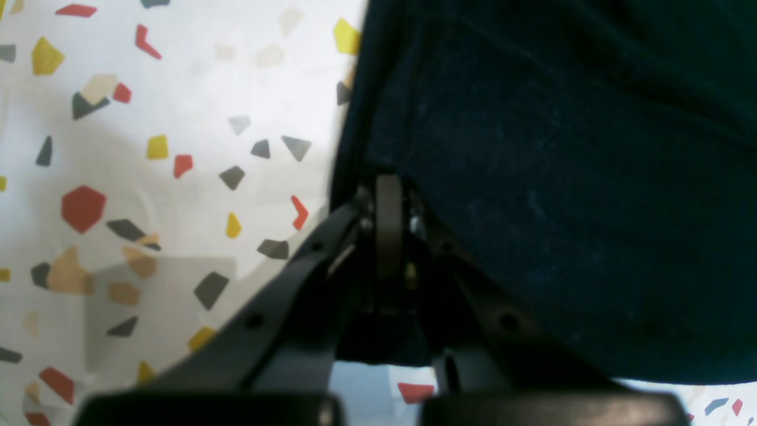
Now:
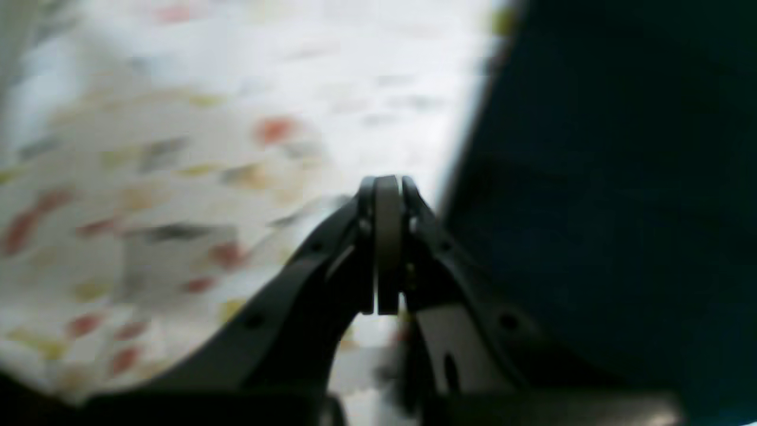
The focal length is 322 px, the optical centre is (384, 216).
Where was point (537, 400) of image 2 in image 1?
on the gripper
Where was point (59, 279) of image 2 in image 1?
out of view
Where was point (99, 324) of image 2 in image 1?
out of view
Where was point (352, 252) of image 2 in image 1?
on the gripper
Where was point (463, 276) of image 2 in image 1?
on the gripper
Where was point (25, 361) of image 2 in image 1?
out of view
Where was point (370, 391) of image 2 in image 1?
out of view
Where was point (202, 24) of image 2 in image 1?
out of view
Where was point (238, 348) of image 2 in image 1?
on the gripper
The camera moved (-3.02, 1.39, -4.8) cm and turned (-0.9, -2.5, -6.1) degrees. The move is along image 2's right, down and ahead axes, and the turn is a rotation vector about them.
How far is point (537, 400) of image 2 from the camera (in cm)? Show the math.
Match in image 1: it moves with the camera, so can't triangulate
Estimated depth ≈ 3.9 cm
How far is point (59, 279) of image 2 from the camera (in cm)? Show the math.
Match in image 1: out of view, so can't triangulate
Estimated depth ≈ 13.5 cm
